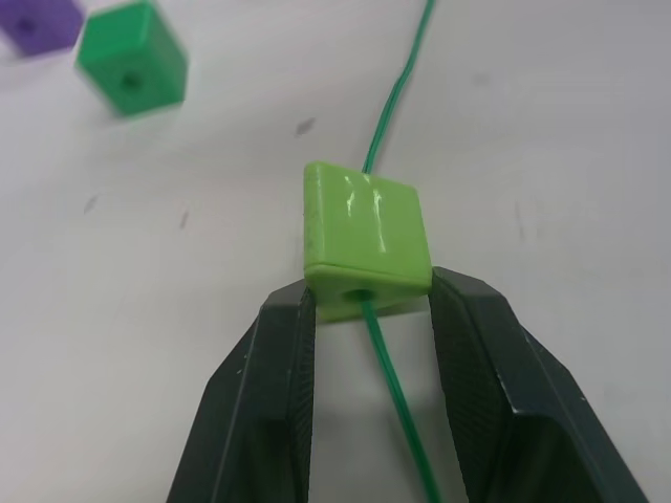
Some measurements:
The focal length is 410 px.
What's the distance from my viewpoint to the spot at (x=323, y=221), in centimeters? 8.9 cm
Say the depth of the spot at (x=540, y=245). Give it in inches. 4.3 in
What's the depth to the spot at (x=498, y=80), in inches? 5.4 in
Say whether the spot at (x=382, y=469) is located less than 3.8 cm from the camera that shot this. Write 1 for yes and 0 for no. 0
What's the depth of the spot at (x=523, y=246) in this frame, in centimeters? 11.0 cm
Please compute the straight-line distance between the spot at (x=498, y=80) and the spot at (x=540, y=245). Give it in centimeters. 6.3 cm
